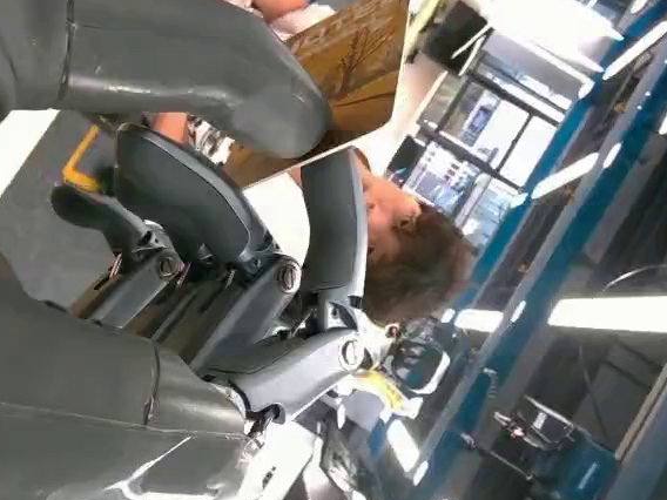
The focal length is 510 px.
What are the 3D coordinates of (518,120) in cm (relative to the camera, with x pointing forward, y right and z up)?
(503.2, 181.9, 128.1)

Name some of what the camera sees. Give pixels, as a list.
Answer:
- card [355, 60]

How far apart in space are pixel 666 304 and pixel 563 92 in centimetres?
345.4

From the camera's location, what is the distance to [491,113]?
5025 millimetres

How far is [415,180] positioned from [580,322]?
2494 millimetres

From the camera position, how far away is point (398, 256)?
71.5 cm

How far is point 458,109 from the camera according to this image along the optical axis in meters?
5.029

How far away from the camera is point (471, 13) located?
292.4 cm

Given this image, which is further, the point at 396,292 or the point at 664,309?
the point at 664,309

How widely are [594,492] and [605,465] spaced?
0.363 feet

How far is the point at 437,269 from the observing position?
70.7 cm

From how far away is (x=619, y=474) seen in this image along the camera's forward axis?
207.0cm

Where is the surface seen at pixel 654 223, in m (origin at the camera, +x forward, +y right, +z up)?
(3.041, 1.903, 0.158)

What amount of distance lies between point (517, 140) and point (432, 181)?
92.3 cm

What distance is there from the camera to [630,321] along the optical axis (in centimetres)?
247.1

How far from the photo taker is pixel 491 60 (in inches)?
199.86
